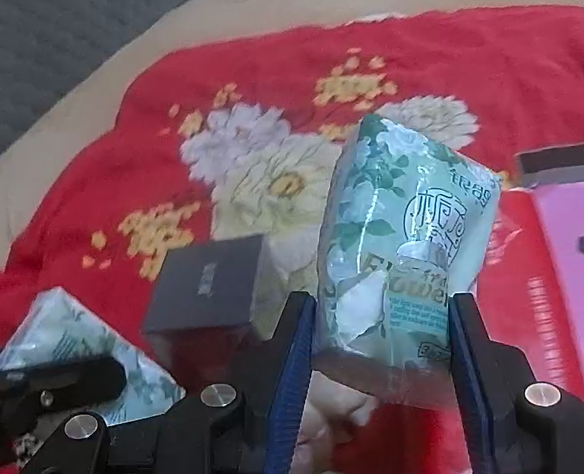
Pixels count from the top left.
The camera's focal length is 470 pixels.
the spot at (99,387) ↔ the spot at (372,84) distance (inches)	17.5
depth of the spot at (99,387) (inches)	6.5
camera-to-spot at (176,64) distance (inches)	26.0
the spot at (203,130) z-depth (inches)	22.0
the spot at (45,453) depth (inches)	2.7
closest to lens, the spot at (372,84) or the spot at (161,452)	spot at (161,452)
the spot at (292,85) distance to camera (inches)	22.0
